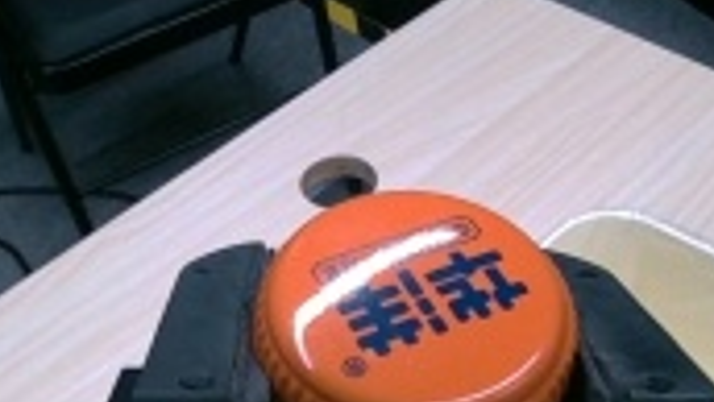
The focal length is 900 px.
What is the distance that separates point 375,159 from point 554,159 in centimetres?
11.5

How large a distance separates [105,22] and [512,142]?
69.1 cm

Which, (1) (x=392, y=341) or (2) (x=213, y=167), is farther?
(2) (x=213, y=167)

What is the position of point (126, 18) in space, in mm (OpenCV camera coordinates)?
(-288, -226, 1132)

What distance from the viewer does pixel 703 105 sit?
2.016 ft

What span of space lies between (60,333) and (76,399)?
50 mm

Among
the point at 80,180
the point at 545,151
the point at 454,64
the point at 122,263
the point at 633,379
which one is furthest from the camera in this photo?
the point at 80,180

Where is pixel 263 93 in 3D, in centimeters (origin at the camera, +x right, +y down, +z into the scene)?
(-17.7, -19.9, 169.8)

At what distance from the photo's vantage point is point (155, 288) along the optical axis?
53.4 centimetres

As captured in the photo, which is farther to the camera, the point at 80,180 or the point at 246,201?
the point at 80,180

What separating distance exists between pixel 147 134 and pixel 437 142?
112.3cm

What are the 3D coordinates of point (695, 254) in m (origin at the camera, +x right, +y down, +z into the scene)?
(0.126, 0.021, 0.343)

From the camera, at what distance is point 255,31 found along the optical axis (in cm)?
182.5

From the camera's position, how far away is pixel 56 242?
1.460 meters

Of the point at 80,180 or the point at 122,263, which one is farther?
the point at 80,180

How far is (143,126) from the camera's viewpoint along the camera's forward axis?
5.444ft

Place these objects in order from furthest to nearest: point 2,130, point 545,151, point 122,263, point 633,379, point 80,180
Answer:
point 2,130 → point 80,180 → point 545,151 → point 122,263 → point 633,379

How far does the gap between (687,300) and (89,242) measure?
36.7cm

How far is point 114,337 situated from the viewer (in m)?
0.511

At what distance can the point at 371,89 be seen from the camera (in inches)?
25.71

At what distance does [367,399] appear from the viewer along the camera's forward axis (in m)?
0.077

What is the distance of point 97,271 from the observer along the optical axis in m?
0.549
